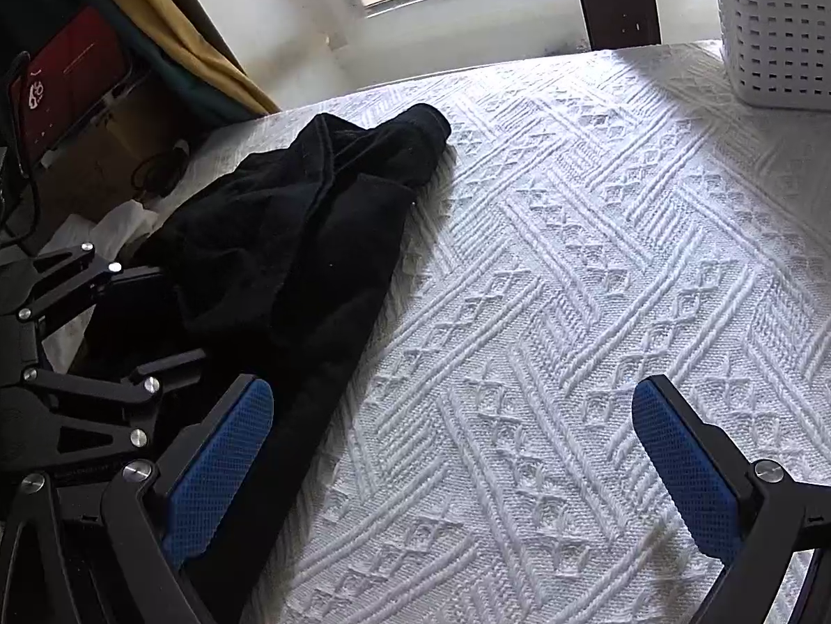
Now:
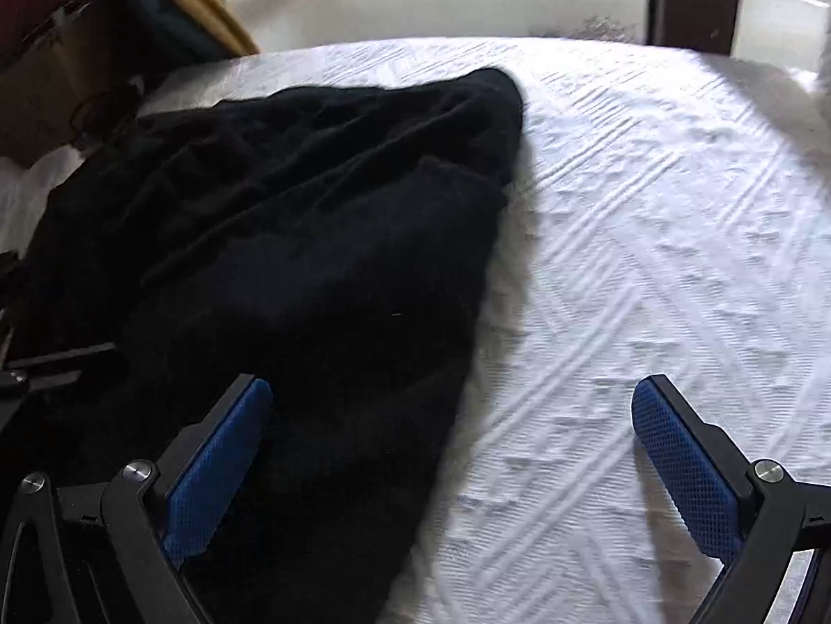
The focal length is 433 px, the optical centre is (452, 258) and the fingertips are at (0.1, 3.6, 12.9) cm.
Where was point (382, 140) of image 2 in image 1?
[338, 167]
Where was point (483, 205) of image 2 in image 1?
[398, 201]
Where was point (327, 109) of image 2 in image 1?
[313, 151]
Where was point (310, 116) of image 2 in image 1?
[301, 157]
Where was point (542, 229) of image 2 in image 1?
[450, 210]
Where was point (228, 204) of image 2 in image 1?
[240, 231]
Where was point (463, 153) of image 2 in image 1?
[382, 168]
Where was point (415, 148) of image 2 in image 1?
[356, 169]
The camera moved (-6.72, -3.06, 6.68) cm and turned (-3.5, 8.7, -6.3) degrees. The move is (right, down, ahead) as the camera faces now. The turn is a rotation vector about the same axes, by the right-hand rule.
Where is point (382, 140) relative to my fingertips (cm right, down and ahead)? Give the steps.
Same point in image 1: (338, 167)
Lens distortion: small
With the camera's turn undone = (338, 167) rotated by (3.5, -8.7, 6.3) degrees = (275, 117)
Shift in x = 275 - 382 = -107 px
Pixels from centre = 275 - 452 = -177 px
Depth = (focal length × move right - pixels from centre × move ahead) / shift = (433 × (-6.72) - (-177) × 6.68) / (-107) = (-2909.76 - (-1182.36)) / (-107) = -1727.4 / (-107) = 16.1 cm
Right of the camera ≈ -2.7 cm
Down from the camera ≈ -4.6 cm
Offset = (right, down, depth) - fingertips = (-2.7, -4.6, 16.1) - (0.1, 3.6, 12.9) = (-2.8, -8.2, 3.2) cm
Is that point where the fingertips would close? no
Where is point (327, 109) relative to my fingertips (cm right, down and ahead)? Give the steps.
Same point in image 1: (313, 151)
Lens distortion: small
With the camera's turn undone = (313, 151) rotated by (3.5, -8.7, 6.3) degrees = (248, 95)
Shift in x = 248 - 327 = -79 px
Pixels from centre = 248 - 452 = -204 px
Depth = (focal length × move right - pixels from centre × move ahead) / shift = (433 × (-6.72) - (-204) × 6.68) / (-79) = (-2909.76 - (-1362.72)) / (-79) = -1547.04 / (-79) = 19.6 cm
Right of the camera ≈ -6.1 cm
Down from the camera ≈ -7.3 cm
Offset = (right, down, depth) - fingertips = (-6.1, -7.3, 19.6) - (0.1, 3.6, 12.9) = (-6.2, -10.9, 6.7) cm
Is that point where the fingertips would close? no
